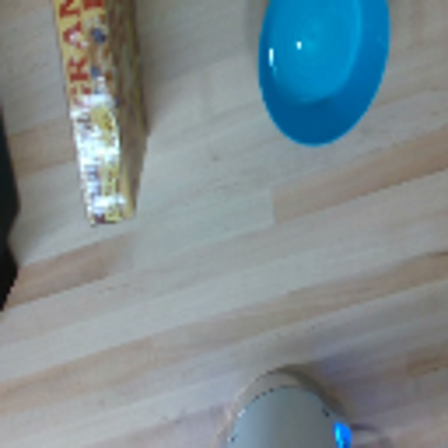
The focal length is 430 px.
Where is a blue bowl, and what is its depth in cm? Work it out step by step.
Location: (323, 64)
Opposite edges: (260, 73), (383, 73)
Apparent span = 383 − 260 = 123 px
Actual span ≈ 11.4 cm
Depth = focal length × actual span ÷ apparent span = 430 × 11.4 ÷ 123 = 39.9 cm
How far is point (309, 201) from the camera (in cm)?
48.1
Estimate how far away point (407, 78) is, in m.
0.436
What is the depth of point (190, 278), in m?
0.511
